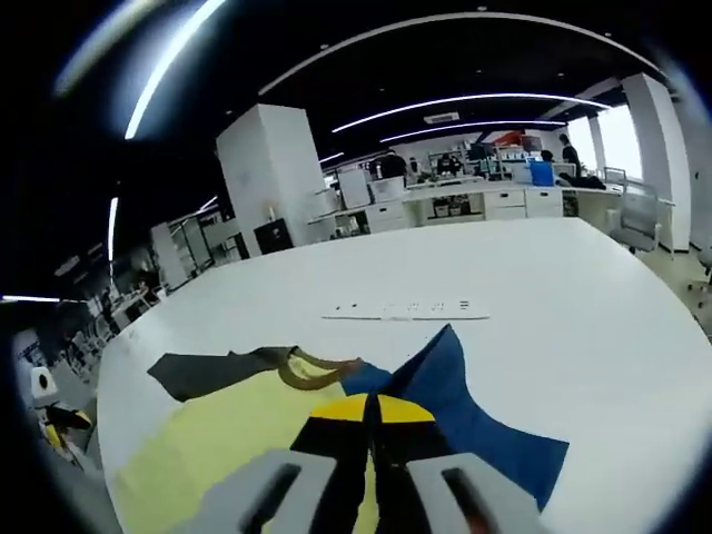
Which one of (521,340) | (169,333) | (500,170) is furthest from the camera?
(500,170)

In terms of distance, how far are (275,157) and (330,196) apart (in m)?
0.868

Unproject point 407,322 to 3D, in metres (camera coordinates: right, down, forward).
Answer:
(0.060, 0.056, 0.353)

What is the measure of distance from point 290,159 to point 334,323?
2847mm

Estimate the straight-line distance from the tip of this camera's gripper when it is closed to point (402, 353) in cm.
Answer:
17.1

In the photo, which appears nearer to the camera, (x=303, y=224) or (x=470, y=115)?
(x=303, y=224)

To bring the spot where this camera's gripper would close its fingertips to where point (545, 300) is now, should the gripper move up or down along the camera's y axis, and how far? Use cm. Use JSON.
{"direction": "up", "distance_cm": 3.1}

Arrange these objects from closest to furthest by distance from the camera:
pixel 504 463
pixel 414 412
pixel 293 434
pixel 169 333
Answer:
pixel 414 412, pixel 504 463, pixel 293 434, pixel 169 333

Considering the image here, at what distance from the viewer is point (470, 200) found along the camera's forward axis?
4.028m

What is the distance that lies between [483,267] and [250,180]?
9.637ft

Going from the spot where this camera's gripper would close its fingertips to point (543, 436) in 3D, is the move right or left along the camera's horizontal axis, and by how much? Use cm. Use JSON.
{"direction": "right", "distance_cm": 13.5}

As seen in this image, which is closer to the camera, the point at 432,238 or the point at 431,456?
the point at 431,456

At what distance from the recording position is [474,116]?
14.732 feet

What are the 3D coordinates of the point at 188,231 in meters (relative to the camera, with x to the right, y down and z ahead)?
(-4.557, -1.359, 4.571)

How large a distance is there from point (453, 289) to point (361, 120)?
4.859m

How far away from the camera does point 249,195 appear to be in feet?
8.425

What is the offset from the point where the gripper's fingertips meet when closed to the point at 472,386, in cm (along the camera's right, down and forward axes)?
(9.7, 5.0, 8.4)

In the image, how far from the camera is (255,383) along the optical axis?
28.6 cm

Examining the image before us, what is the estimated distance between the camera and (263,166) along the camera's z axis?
232.9cm

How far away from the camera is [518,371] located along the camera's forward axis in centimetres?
20.5

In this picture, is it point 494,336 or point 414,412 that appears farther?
point 494,336

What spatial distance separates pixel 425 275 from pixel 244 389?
402 mm

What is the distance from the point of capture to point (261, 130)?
211.6 cm

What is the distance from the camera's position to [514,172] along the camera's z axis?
2076 millimetres

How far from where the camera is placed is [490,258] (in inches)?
18.85

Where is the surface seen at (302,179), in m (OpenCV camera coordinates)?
(-0.849, -1.358, 2.717)

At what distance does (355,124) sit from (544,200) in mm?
4069
